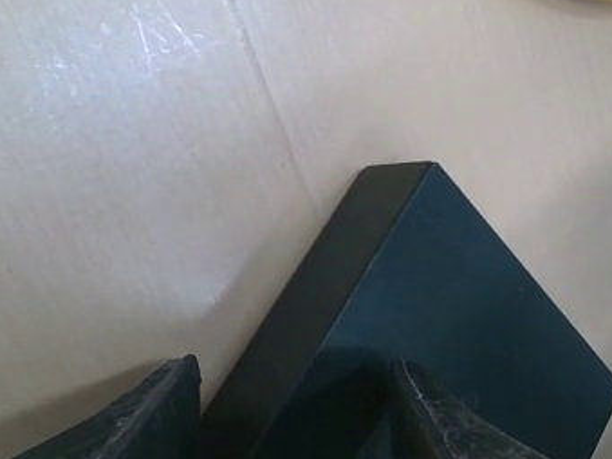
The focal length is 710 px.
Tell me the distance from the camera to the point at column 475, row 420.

About 104 millimeters

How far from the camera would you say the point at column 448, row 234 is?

About 157 millimeters

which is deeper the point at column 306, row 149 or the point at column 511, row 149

The point at column 511, row 149

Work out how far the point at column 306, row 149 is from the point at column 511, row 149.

About 71 millimeters

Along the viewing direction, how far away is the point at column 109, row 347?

About 141 millimeters

